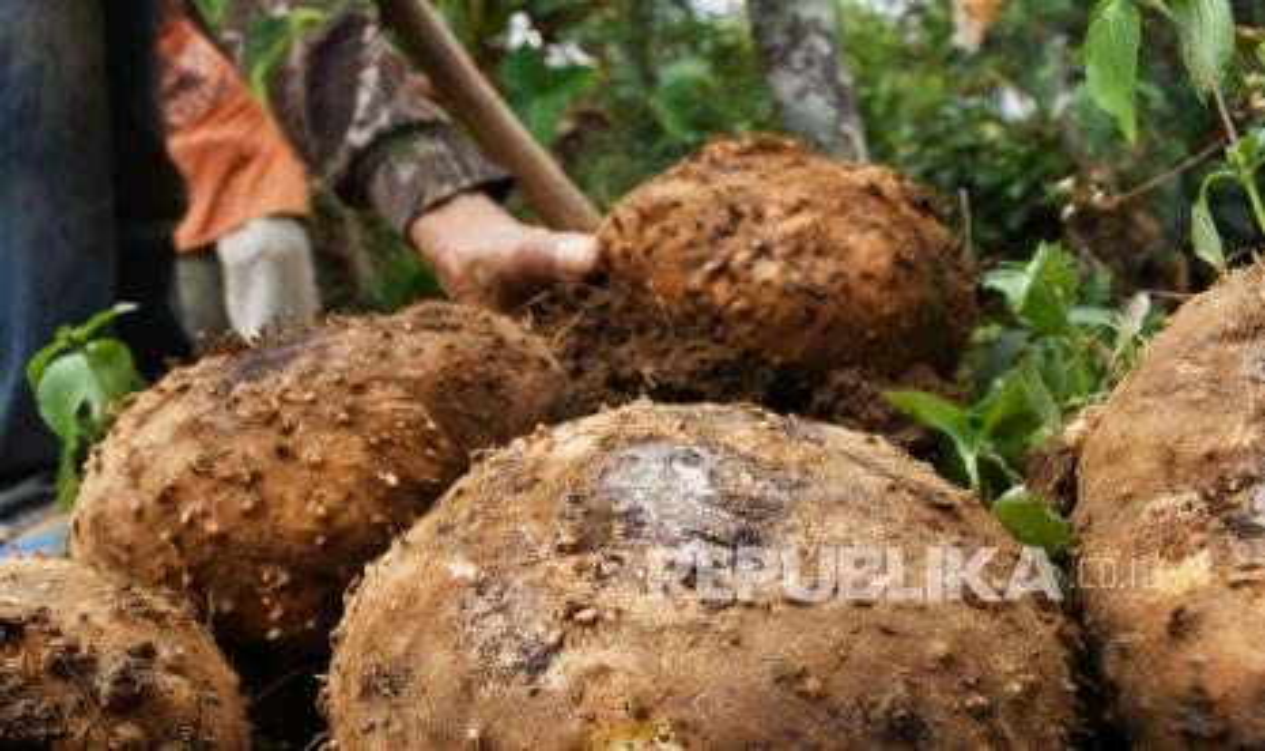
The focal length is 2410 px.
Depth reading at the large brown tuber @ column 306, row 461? Roughly 1138 mm from the viewpoint.
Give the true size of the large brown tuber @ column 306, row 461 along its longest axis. Roughly 238 mm.
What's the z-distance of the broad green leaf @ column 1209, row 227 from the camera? Around 1121 mm.
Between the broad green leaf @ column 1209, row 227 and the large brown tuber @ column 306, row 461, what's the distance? Just about 437 mm.
